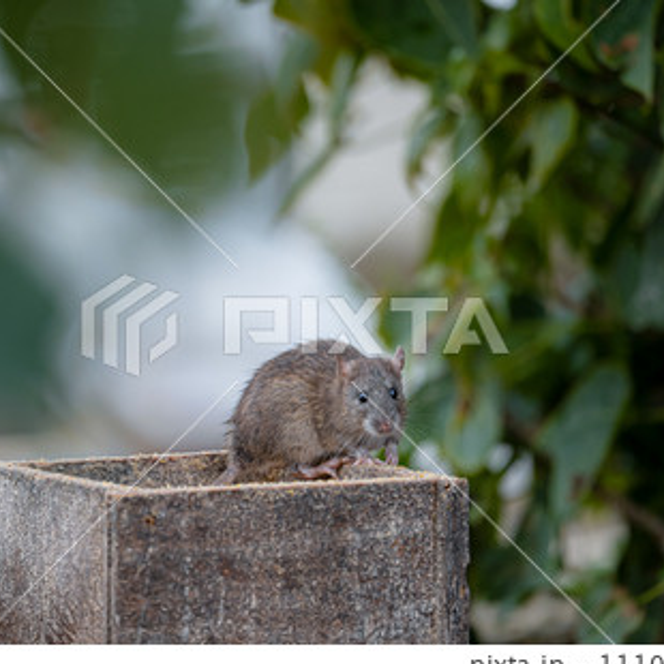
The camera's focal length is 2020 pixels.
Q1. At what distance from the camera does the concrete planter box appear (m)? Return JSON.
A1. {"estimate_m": 1.4}

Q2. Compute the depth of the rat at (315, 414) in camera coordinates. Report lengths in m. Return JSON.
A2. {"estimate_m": 1.7}

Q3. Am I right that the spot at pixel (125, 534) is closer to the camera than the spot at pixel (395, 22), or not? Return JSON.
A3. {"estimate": true}

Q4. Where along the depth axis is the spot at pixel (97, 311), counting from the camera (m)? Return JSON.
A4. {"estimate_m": 1.7}

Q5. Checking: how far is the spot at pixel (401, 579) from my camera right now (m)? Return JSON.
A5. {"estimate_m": 1.5}

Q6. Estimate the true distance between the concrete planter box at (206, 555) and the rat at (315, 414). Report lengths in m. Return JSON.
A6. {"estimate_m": 0.3}

